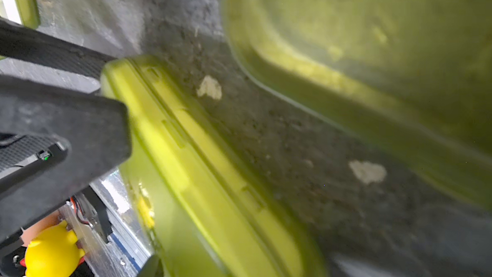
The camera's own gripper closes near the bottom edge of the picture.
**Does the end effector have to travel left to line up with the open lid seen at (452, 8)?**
No.

